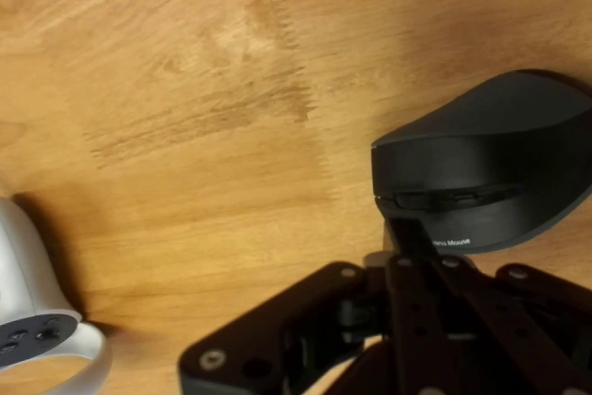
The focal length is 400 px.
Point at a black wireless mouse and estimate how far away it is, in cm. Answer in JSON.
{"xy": [496, 160], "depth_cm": 16.0}
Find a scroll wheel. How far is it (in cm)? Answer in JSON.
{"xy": [413, 202], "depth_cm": 17.8}
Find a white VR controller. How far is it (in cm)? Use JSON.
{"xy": [23, 280], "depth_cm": 24.9}
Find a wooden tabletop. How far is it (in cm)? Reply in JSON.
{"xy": [210, 220], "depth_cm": 24.0}
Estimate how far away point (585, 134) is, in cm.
15.5
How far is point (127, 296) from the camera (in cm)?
27.9
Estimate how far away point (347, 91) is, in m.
0.193
